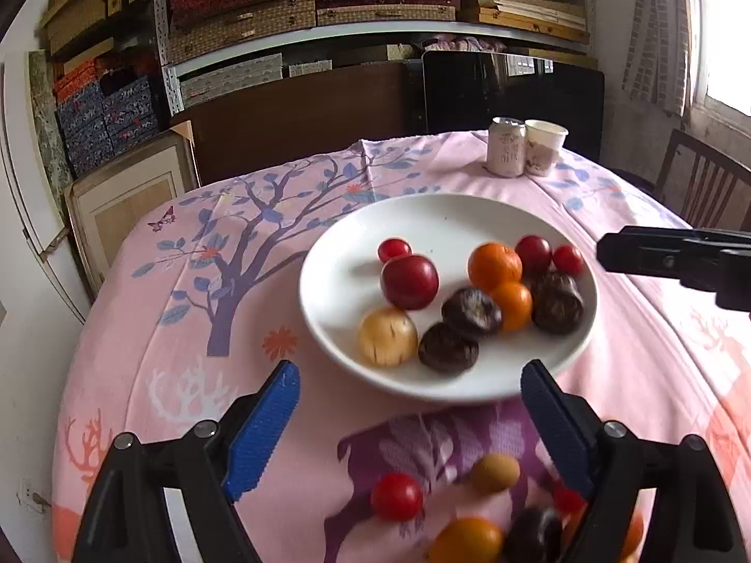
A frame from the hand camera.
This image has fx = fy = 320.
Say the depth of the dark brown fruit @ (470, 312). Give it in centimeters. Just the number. 20.2
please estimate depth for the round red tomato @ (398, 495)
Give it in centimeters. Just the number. 14.0
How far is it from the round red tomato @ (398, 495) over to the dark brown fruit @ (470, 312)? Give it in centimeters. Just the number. 12.0
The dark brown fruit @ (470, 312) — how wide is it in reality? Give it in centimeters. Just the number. 3.6
